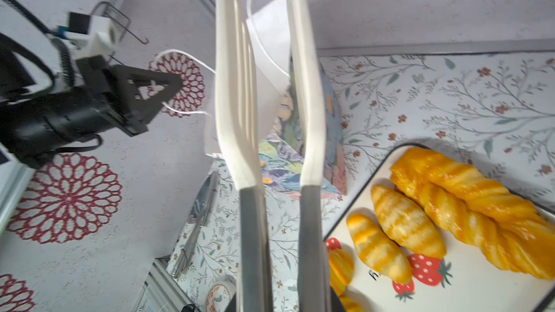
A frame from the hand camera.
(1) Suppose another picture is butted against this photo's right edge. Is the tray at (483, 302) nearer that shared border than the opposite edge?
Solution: yes
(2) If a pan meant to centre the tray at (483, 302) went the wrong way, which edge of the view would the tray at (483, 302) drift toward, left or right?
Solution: right
